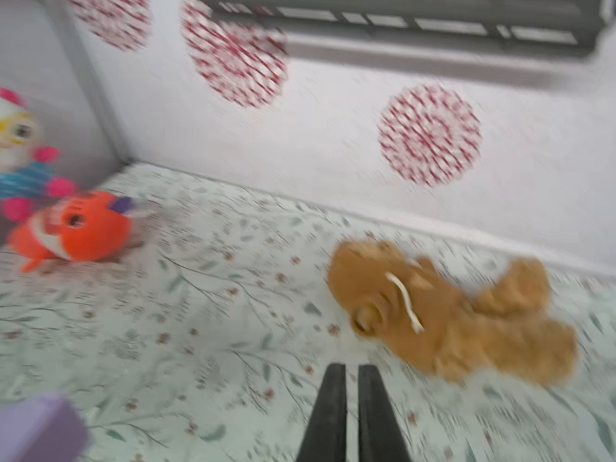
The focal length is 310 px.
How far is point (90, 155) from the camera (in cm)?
72.7
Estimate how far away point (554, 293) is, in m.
0.499
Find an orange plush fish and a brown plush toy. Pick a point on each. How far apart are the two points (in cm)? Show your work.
Orange plush fish: pixel (79, 230), depth ≈ 47.2 cm
Brown plush toy: pixel (453, 333), depth ≈ 35.3 cm
Gap across the image ≈ 54.0 cm
Depth gap = 47.2 - 35.3 = 11.9 cm
Straight-line distance = √(gap across the image² + depth gap²) = √(54.0² + 11.9²) = 55.3 cm
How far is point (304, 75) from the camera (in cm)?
53.9
